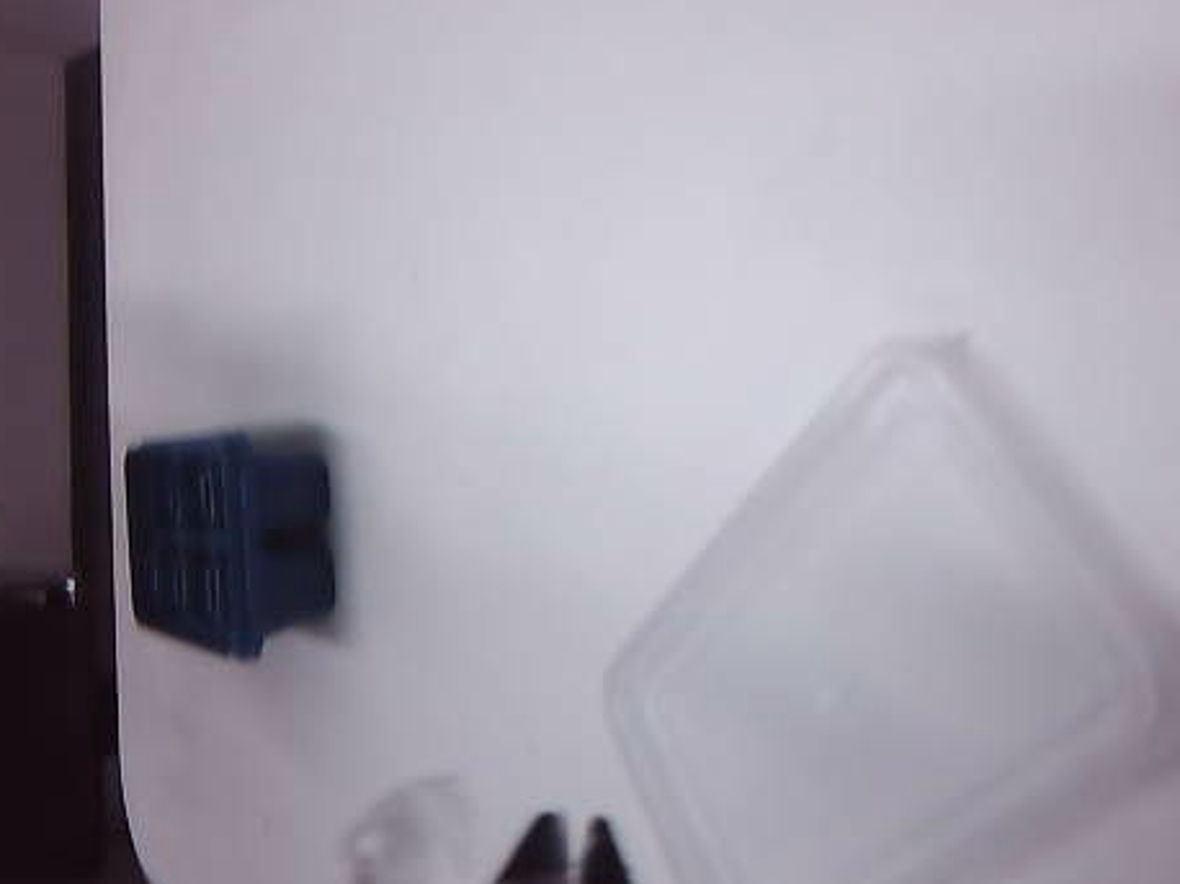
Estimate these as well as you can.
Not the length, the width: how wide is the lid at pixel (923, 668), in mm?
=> 73 millimeters
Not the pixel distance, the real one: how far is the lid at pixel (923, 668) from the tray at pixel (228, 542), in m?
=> 0.24 meters
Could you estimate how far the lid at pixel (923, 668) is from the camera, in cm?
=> 19 centimeters
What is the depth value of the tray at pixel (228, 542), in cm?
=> 35 centimeters
